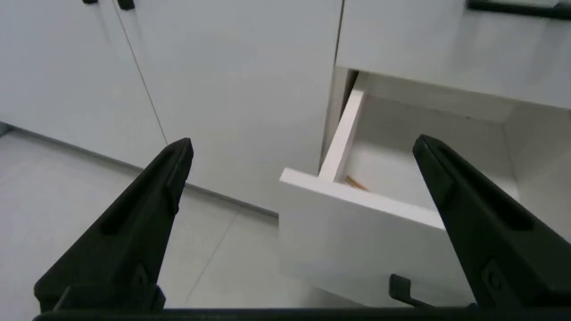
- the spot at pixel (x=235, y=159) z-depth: 64 cm
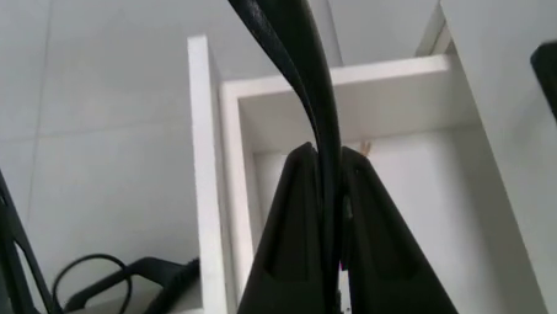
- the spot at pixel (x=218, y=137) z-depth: 33 cm
